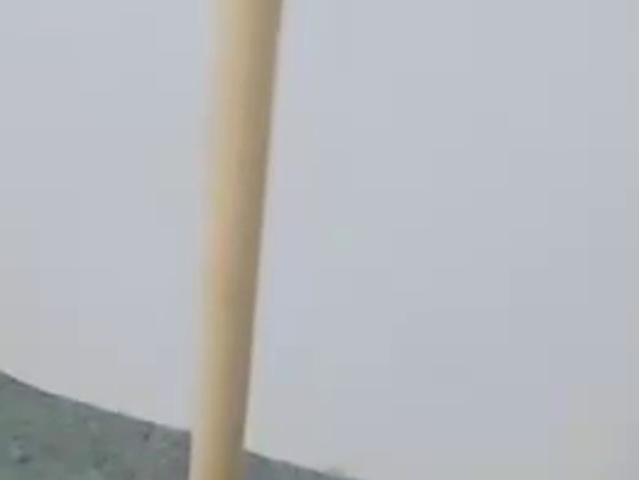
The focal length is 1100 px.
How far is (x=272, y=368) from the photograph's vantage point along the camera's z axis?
0.530m

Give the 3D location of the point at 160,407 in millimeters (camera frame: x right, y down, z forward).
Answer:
(-82, 86, 561)

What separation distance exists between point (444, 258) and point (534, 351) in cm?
5.8

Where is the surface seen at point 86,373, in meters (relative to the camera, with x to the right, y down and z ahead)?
(-0.121, 0.069, 0.569)

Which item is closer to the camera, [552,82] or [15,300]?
[552,82]

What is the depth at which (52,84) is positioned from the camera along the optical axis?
19.88 inches

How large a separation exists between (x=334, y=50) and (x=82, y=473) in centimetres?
23.3

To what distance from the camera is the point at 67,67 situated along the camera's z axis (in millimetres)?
498

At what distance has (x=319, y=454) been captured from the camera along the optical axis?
1.780 feet

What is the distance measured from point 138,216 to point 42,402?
12.2cm

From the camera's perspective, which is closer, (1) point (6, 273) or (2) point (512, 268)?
(2) point (512, 268)

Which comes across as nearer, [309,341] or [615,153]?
[615,153]

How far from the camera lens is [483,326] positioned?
48.5cm

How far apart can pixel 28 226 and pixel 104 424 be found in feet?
0.352

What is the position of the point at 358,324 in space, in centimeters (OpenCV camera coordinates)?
(1.8, 3.9, 50.6)

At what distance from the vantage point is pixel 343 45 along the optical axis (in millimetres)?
454

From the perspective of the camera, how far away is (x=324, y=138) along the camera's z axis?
473 mm

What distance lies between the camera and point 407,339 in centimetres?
50.1

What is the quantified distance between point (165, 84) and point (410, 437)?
199mm

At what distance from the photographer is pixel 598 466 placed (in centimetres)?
49.6

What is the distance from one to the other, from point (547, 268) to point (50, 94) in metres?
0.236
